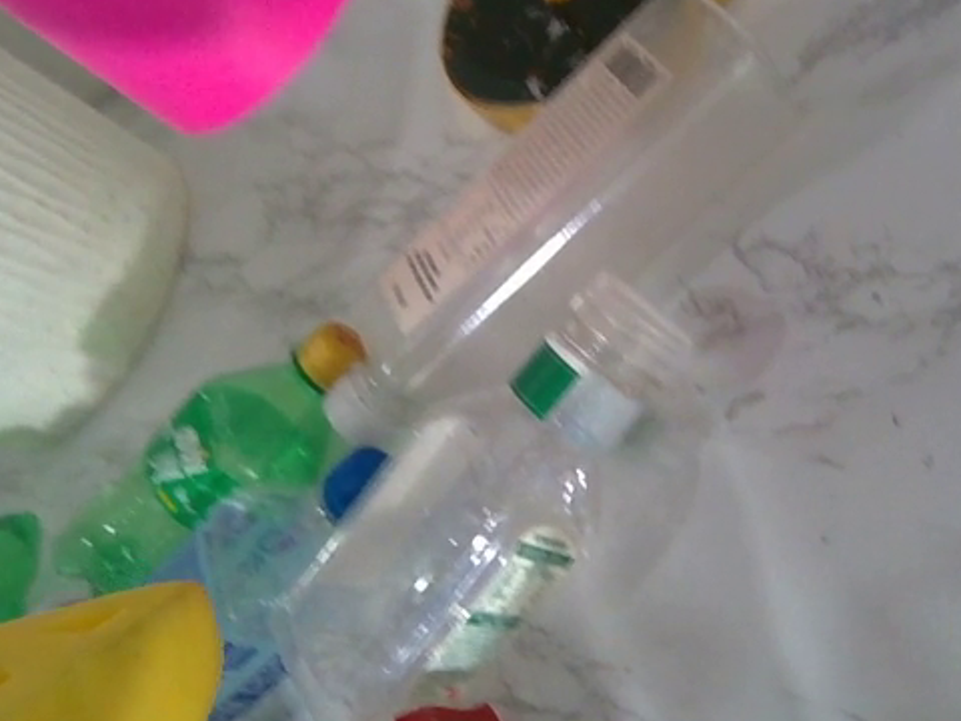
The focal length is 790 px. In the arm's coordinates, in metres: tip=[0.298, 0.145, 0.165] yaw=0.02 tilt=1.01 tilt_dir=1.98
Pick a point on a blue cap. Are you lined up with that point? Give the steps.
Blue cap: pixel (353, 473)
Spot straight below the gripper: (899, 684)
Offset right in the picture ≈ -0.172 m
Offset up in the picture ≈ 0.071 m
Picture right, in the arm's axes = (cos(yaw), sin(yaw)) = (cos(0.02), sin(0.02)) = (1.000, 0.020)
Picture up, in the arm's axes = (-sin(yaw), cos(yaw)) = (-0.020, 1.000)
Move = offset right × picture right + offset up × picture up = -0.172 × (1.000, 0.020) + 0.071 × (-0.020, 1.000) = (-0.173, 0.068) m
Goal = tip + move = (0.298, 0.145) + (-0.173, 0.068) = (0.125, 0.213) m
Length of the move = √((-0.173)² + 0.068²) = 0.186 m
Lined up (within 0.02 m)? 0.186 ≥ 0.02, so no
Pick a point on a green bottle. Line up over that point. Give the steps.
Green bottle: pixel (251, 427)
Spot straight below the gripper: (899, 684)
Offset right in the picture ≈ -0.224 m
Offset up in the picture ≈ 0.096 m
Picture right, in the arm's axes = (cos(yaw), sin(yaw)) = (cos(0.02), sin(0.02)) = (1.000, 0.020)
Picture up, in the arm's axes = (-sin(yaw), cos(yaw)) = (-0.020, 1.000)
Move = offset right × picture right + offset up × picture up = -0.224 × (1.000, 0.020) + 0.096 × (-0.020, 1.000) = (-0.226, 0.092) m
Goal = tip + move = (0.298, 0.145) + (-0.226, 0.092) = (0.072, 0.237) m
Length of the move = √((-0.226)² + 0.092²) = 0.244 m
Already lined up (within 0.02 m)? 0.244 ≥ 0.02, so no
